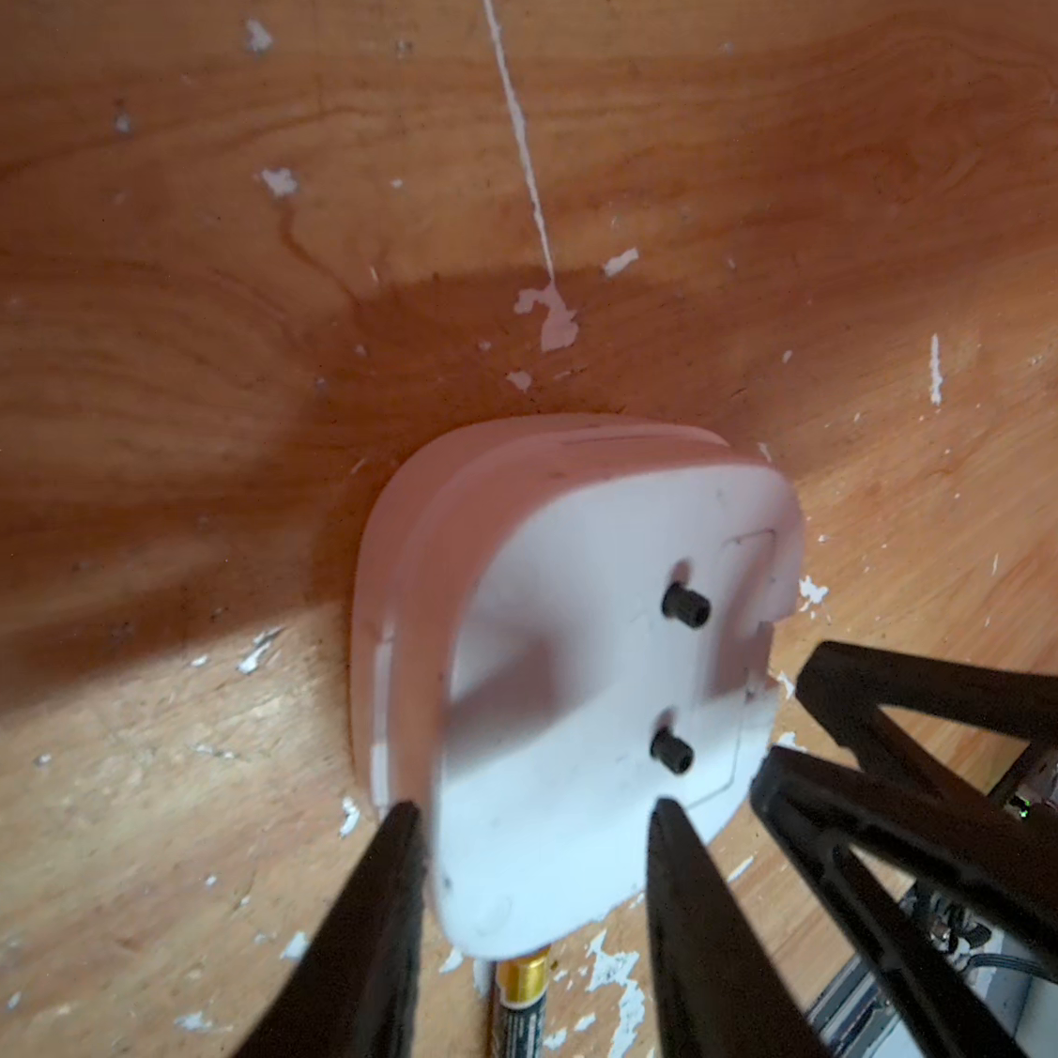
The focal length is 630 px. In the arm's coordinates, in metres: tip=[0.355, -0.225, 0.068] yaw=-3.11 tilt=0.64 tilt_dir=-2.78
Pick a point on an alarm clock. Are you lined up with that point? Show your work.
Alarm clock: pixel (559, 616)
Going straight down, the gripper lands at: (506, 800)
Offset right in the picture ≈ 0.011 m
Offset up in the picture ≈ 0.027 m
Picture right, in the arm's axes = (cos(yaw), sin(yaw)) = (cos(-3.11), sin(-3.11)) = (-1.000, -0.032)
Picture up, in the arm's axes = (-sin(yaw), cos(yaw)) = (0.032, -1.000)
Move = offset right * picture right + offset up * picture up = 0.011 * (-1.000, -0.032) + 0.027 * (0.032, -1.000) = (-0.010, -0.027) m
New position = tip + move = (0.355, -0.225) + (-0.010, -0.027) = (0.345, -0.252) m
Distance to move = sqrt((-0.010)^2 + (-0.027)^2) = 0.029 m
Lined up (within 0.02 m)? 0.029 >= 0.02, so no
